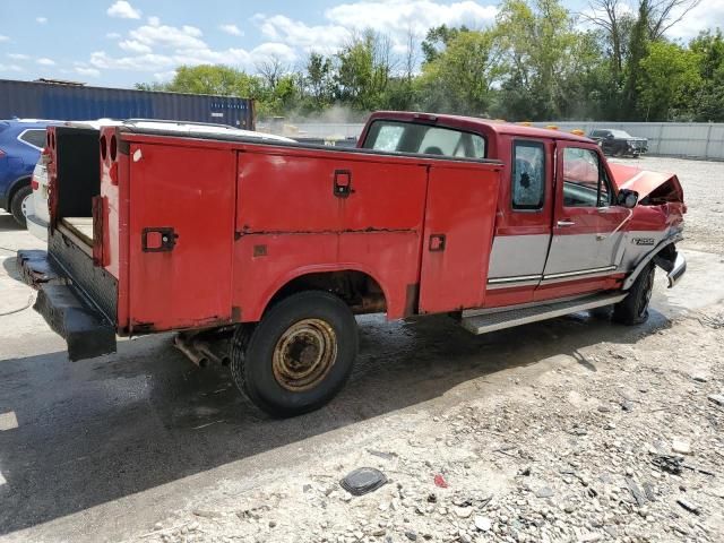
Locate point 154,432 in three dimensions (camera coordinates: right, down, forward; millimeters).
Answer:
(-1323, 1027, 3729)

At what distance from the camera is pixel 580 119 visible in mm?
55594

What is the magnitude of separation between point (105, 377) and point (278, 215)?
7.03 feet

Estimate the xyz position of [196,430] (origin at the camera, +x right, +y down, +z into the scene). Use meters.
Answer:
(-1.07, 1.03, 3.79)

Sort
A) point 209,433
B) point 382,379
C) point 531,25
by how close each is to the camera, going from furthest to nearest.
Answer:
point 531,25 → point 382,379 → point 209,433

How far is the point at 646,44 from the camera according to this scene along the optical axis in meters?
50.3

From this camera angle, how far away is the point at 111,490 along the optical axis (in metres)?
3.12

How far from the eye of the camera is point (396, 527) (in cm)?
296

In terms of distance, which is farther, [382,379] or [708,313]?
[708,313]

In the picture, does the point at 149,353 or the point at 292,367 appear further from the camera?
the point at 149,353

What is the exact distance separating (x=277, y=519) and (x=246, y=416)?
44.4 inches

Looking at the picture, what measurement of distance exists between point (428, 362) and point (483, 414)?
1.05 meters

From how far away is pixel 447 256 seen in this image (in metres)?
4.42

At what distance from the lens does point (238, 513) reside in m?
2.99

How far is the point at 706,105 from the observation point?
4644 cm

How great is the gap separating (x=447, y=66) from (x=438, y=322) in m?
66.7

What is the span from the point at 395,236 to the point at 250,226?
43.6 inches

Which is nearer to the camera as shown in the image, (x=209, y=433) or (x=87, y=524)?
(x=87, y=524)

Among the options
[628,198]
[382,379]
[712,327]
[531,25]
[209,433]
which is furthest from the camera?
[531,25]

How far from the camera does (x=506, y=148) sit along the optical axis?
4.80m

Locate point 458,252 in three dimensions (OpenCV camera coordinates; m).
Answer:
(0.74, -0.14, 4.49)

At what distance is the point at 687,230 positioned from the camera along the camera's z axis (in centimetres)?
1351

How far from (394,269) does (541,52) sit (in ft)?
206
